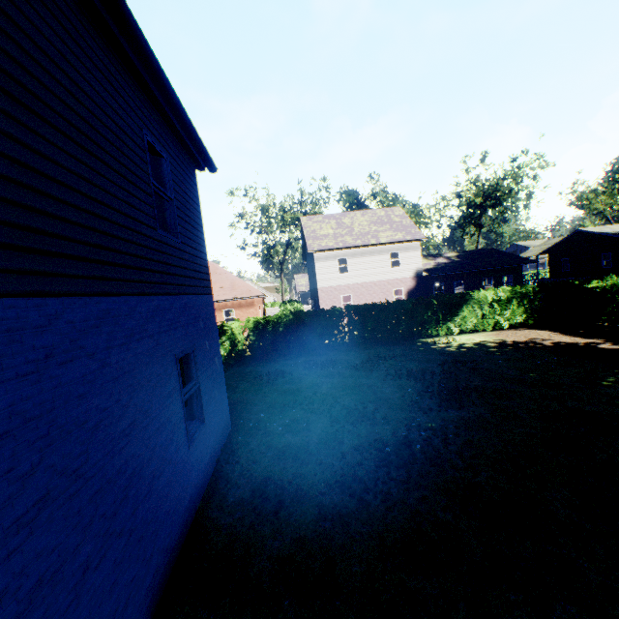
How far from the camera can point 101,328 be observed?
3082mm

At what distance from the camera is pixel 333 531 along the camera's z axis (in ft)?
13.9

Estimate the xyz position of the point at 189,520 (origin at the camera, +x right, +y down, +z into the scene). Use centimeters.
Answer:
(-181, 318, 466)

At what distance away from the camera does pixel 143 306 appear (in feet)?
13.3

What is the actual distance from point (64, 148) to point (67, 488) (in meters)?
2.94

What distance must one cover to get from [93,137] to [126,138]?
89 cm

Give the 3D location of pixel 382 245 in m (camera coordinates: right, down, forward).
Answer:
(6.82, -6.00, 28.89)

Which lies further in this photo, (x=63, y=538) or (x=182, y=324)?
(x=182, y=324)

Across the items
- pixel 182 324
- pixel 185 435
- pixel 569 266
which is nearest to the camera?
pixel 185 435

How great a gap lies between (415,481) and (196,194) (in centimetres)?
759

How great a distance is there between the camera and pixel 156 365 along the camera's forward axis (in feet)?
13.8

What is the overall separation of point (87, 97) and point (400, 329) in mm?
15290

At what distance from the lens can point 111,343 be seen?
3230 mm

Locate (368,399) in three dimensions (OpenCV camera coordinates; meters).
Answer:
(1.69, 2.61, 8.92)

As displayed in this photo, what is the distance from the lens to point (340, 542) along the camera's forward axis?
4.06 metres

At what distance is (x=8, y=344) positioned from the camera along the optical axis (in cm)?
205

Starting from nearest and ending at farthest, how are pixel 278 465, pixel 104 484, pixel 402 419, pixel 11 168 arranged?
1. pixel 11 168
2. pixel 104 484
3. pixel 278 465
4. pixel 402 419

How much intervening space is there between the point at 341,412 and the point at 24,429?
7026mm

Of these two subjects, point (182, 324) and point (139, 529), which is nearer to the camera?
point (139, 529)

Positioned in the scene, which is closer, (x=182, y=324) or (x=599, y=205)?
(x=182, y=324)

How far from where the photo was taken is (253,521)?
4.61 meters

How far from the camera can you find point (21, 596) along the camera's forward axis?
1.94 metres

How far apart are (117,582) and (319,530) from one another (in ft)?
8.06
